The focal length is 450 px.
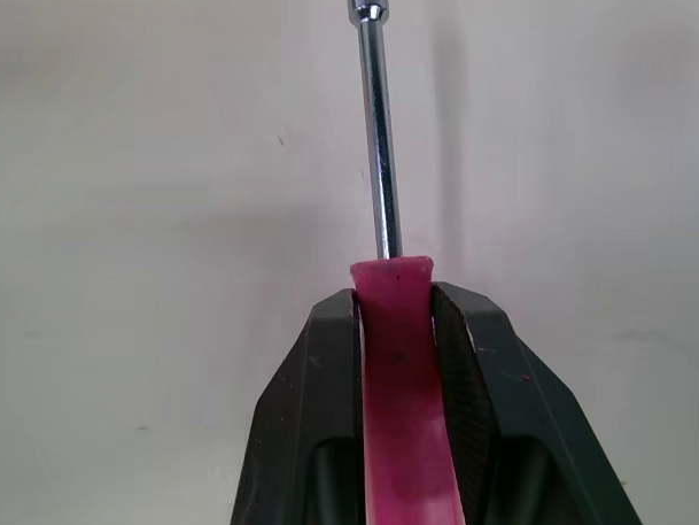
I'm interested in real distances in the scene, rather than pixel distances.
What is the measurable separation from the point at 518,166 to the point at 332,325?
9.5cm

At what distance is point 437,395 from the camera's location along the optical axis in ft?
0.297

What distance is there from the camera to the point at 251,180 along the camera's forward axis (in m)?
0.133

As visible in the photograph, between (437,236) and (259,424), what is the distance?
0.086 m

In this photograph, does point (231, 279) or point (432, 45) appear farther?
point (432, 45)

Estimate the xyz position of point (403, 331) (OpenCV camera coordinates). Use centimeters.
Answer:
(1.1, 1.4, 9.1)

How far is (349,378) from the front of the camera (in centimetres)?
6.5

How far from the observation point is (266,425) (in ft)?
0.203

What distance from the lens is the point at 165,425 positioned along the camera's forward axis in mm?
112

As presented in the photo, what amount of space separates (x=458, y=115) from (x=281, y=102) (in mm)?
56

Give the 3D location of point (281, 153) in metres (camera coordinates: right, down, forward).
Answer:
(-0.020, -0.033, 0.136)

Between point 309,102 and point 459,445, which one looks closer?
point 459,445

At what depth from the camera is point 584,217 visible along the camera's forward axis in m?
0.138

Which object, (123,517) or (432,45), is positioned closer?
(123,517)

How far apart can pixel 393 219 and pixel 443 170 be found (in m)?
0.043

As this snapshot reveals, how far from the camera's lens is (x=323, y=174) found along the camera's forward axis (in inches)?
5.32

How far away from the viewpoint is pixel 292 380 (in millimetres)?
66
